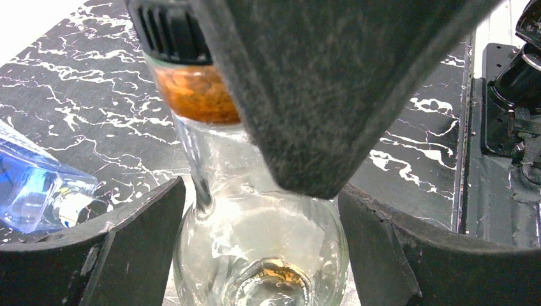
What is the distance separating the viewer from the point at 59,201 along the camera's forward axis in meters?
0.253

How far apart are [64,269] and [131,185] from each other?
0.284 m

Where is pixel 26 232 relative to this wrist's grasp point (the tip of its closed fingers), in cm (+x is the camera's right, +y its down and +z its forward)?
(-20.8, 5.0, 9.0)

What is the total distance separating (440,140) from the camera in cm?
32.4

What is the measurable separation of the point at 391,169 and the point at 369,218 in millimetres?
228

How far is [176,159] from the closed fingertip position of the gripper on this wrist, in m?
0.214

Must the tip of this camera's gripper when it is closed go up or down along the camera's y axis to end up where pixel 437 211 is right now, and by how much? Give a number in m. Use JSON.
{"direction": "down", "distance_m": 0.039}

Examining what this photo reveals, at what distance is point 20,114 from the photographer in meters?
0.400

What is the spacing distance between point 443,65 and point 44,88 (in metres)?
0.602

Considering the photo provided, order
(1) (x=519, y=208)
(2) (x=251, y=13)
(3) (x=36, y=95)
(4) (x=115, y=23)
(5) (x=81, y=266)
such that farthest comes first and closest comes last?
(4) (x=115, y=23), (3) (x=36, y=95), (1) (x=519, y=208), (5) (x=81, y=266), (2) (x=251, y=13)

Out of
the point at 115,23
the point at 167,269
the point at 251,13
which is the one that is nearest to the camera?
the point at 251,13

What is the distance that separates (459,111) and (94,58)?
555 mm

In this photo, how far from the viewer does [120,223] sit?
0.291 ft

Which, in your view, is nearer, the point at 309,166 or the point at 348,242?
the point at 309,166

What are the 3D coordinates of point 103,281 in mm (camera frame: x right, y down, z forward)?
(-44, 34, 74)

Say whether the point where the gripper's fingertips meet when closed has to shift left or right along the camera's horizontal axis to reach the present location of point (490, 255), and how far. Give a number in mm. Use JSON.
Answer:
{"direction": "right", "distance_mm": 42}

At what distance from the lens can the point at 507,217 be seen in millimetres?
270

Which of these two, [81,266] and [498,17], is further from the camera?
[498,17]

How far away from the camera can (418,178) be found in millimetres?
300

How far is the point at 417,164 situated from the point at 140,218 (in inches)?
11.91

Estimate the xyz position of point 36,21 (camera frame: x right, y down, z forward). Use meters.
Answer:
(-0.432, -0.252, 0.514)

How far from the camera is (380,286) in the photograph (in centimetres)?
9.5

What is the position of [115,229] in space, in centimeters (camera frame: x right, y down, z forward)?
(-4.6, 2.2, 8.4)

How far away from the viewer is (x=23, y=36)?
0.499m

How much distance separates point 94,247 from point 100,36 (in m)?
0.547

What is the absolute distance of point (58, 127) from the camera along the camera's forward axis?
37.9 centimetres

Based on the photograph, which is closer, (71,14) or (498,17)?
(498,17)
